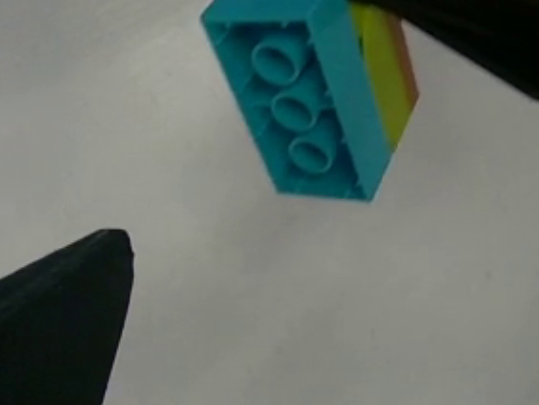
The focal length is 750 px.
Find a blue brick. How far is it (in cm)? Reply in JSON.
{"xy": [283, 37], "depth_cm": 18.7}
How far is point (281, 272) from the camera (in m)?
0.36
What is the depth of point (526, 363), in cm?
45.0
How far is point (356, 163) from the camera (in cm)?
20.7
